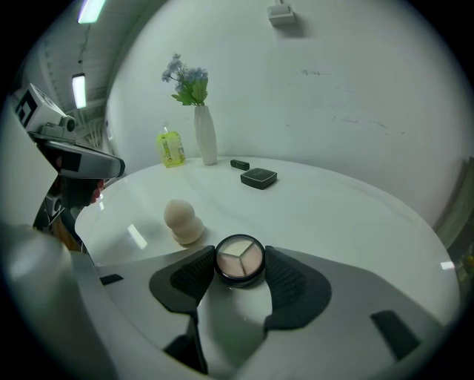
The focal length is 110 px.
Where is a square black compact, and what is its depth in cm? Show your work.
Location: (258, 177)
Endpoints: (241, 174), (274, 182)
Size in pixels = sqrt((274 - 241)^2 + (182 - 174)^2) = 34 px
True size: about 7.5 cm
Depth = focal length * true size / size in pixels = 110 * 7.5 / 34 = 24.3 cm
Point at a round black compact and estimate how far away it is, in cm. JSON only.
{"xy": [239, 259], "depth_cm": 9.4}
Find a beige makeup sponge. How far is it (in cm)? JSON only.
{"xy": [182, 222], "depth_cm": 10.9}
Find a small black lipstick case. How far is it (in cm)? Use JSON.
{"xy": [239, 163], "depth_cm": 34.3}
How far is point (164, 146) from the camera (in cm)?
40.9
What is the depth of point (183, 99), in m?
0.277
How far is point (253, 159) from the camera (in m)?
0.442
